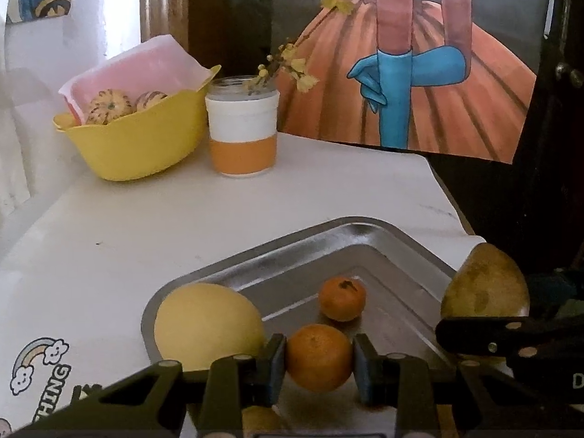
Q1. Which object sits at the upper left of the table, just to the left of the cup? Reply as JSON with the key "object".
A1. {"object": "basket"}

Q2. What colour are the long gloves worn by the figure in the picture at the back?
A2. The gloves are blue.

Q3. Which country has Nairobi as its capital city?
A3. Nairobi is the capital of Kenya.

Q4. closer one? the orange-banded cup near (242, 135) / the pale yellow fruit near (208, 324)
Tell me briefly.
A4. The pale yellow fruit is closest.

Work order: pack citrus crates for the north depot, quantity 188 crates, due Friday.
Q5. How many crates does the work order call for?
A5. 188 crates

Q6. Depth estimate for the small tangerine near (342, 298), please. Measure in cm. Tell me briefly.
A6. Close to 20.3 cm.

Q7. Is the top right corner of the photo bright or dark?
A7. The top right corner of the photo is dark.

